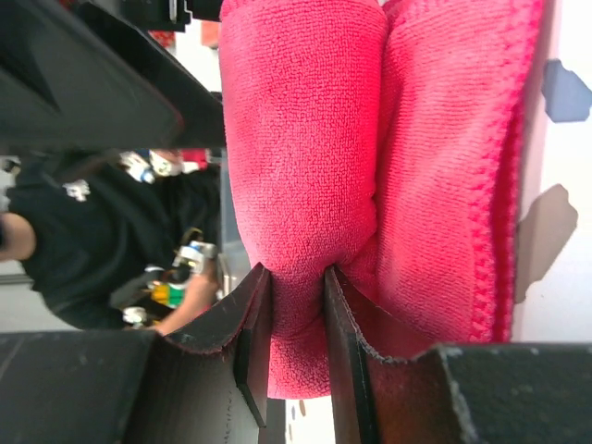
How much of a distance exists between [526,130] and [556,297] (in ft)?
0.122

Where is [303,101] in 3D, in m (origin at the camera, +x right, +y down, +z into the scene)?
(0.000, -0.039, 0.112)

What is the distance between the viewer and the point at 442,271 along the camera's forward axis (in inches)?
4.00

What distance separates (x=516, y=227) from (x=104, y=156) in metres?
0.217

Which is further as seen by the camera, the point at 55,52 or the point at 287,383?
the point at 287,383

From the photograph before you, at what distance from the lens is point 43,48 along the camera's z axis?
10.6 centimetres

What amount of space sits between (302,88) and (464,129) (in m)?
0.049

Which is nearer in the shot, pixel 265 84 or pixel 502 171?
pixel 502 171

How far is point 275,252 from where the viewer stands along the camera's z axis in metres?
0.126

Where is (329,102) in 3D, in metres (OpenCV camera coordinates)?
(0.008, -0.039, 0.112)

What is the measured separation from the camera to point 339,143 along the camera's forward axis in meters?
0.115

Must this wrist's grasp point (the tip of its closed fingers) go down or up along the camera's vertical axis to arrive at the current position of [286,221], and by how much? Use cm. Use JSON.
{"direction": "up", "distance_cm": 2.0}

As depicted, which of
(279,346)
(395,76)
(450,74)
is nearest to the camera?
(450,74)

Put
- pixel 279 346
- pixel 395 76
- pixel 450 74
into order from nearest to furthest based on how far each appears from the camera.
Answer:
pixel 450 74 → pixel 395 76 → pixel 279 346

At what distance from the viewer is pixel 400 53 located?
0.111 metres

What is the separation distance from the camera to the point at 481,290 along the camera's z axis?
0.090 meters

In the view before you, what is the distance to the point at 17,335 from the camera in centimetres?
3.4

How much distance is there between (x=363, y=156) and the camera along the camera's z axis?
120mm

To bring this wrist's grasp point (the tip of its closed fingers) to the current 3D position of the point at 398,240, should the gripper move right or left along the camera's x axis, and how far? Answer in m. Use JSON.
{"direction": "right", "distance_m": 0.032}

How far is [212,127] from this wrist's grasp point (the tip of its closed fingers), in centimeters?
9.2

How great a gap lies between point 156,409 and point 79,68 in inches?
4.25

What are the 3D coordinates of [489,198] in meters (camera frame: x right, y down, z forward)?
(0.044, -0.007, 0.086)

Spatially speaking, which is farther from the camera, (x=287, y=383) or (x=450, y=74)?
(x=287, y=383)

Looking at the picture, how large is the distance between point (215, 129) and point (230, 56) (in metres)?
0.076

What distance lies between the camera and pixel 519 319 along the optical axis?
84mm

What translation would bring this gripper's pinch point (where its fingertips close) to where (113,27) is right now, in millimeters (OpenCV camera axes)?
(-88, -113, 21)
